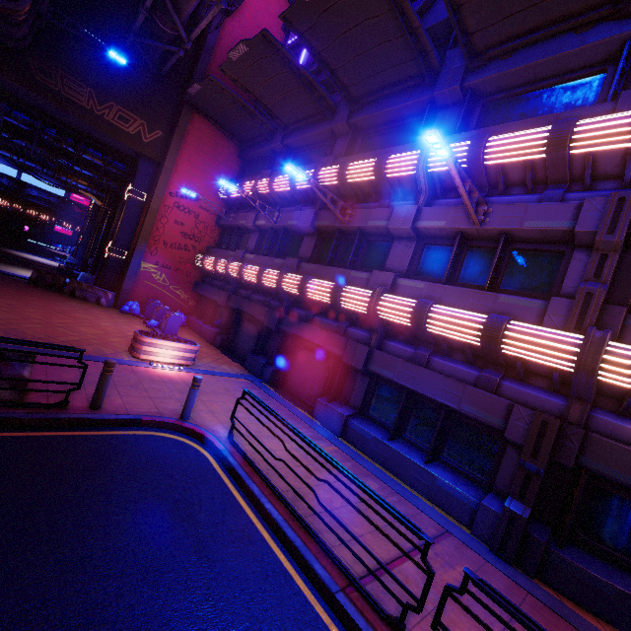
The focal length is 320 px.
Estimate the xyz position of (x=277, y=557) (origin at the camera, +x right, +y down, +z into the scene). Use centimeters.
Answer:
(-57, 361, 471)

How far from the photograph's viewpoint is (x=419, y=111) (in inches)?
452

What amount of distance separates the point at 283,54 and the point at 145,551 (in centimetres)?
1562

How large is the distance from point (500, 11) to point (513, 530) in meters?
12.5

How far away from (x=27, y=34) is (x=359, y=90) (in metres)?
15.3

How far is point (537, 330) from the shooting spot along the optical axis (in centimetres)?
656

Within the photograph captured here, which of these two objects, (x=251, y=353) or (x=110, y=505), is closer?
(x=110, y=505)

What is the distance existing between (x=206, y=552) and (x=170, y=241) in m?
18.5

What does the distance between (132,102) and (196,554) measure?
22.9m

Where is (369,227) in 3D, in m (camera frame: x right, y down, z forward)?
(1.93, -3.18, 11.36)

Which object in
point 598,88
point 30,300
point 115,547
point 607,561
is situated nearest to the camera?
point 115,547

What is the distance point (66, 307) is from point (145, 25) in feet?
47.7

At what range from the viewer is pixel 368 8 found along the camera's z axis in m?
9.50

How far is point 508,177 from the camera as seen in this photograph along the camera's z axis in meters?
8.43

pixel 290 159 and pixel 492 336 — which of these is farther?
pixel 290 159

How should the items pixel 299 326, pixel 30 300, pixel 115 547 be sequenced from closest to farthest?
pixel 115 547 → pixel 299 326 → pixel 30 300

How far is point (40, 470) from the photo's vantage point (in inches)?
190

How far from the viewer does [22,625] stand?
2.93 meters

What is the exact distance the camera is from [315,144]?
15.9 m

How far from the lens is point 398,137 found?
40.3ft

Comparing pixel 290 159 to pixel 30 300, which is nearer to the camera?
pixel 30 300

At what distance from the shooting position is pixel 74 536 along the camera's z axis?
3.96 meters

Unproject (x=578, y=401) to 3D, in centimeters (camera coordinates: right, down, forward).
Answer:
(522, 171, 627)
